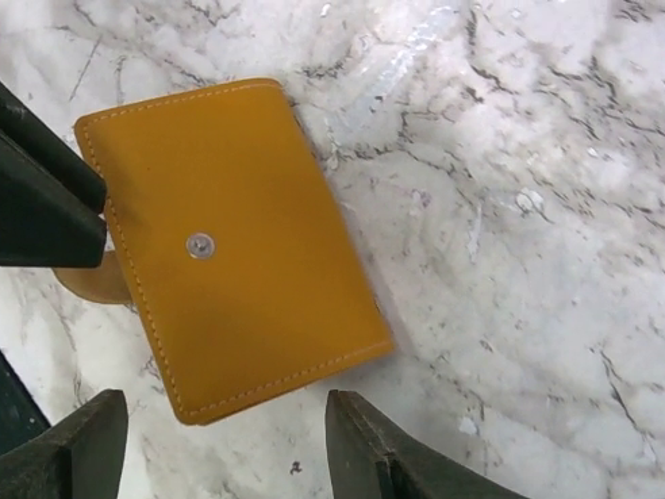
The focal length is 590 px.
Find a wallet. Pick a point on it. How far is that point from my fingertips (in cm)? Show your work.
Where the fingertips would meet: at (227, 401), depth ≈ 14.9 cm
Wallet: at (235, 269), depth ≈ 18.2 cm
Ahead = object depth − fingertip depth = 18.2 − 14.9 = 3.3 cm
Right of the fingertips ≈ 0.1 cm
Down from the fingertips ≈ -3.7 cm
Straight-line distance = √(ahead² + right² + down²) = √(3.3² + 0.1² + (-3.7)²) = 5.0 cm
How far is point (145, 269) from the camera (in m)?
0.178
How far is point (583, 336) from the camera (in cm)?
17.5
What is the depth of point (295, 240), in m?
0.188
